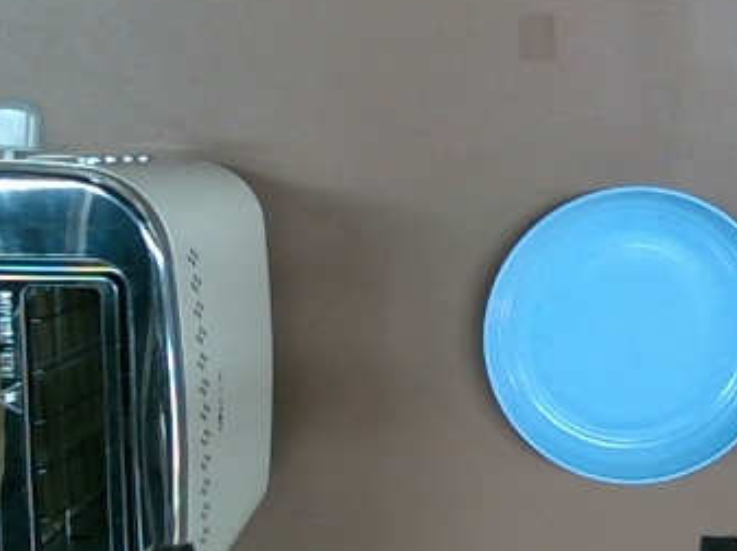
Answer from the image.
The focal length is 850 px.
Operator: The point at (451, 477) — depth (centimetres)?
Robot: 59
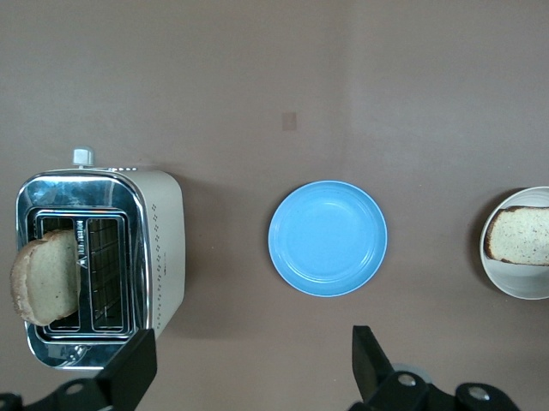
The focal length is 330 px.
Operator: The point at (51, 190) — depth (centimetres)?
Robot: 38
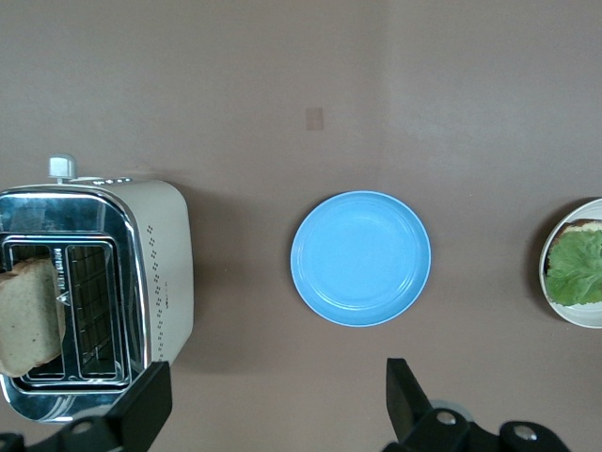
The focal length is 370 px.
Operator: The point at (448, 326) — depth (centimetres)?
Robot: 56
